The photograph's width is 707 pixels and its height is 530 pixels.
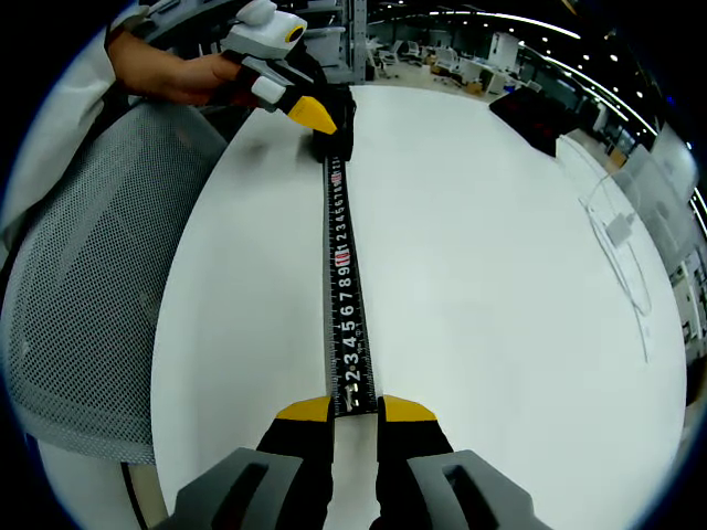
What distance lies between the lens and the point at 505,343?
0.145 metres

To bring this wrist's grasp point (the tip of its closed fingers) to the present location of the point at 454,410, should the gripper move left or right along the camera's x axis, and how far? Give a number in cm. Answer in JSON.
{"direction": "right", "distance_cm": 5.9}

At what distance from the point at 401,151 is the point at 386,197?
0.094 metres

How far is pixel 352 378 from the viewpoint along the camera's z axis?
4.63 inches

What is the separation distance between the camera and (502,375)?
0.134 m

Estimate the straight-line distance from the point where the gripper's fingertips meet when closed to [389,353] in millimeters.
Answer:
29

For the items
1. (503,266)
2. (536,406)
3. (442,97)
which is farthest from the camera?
(442,97)

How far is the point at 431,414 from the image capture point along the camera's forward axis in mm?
82

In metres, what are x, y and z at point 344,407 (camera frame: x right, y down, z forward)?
(-0.007, 0.067, 0.110)

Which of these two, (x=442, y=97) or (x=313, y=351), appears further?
(x=442, y=97)

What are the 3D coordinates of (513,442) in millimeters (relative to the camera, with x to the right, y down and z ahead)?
(112, 116, 109)

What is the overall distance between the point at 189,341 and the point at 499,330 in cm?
23.5

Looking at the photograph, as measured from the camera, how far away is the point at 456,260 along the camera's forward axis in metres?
0.178

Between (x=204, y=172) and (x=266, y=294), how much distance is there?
0.253 meters

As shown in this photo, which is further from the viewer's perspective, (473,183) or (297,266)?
(473,183)

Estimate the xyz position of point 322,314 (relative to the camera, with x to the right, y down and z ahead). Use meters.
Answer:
(-0.023, 0.023, 0.155)

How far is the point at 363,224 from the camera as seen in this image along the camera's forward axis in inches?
7.59

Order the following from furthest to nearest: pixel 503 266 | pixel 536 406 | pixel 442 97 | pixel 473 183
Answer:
pixel 442 97 > pixel 473 183 > pixel 503 266 > pixel 536 406

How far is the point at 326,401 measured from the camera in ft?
0.306

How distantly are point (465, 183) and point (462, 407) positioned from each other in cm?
22.4

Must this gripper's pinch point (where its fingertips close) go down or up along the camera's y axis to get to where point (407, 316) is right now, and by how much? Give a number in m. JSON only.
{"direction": "up", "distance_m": 0.037}

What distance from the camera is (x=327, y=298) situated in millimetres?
157

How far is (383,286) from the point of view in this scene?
165 mm

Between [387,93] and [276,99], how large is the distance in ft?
1.137

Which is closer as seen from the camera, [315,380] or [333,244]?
[315,380]

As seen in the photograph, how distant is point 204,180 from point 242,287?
0.224 m

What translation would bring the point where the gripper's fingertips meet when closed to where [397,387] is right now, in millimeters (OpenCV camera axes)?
(21, 4, 8)
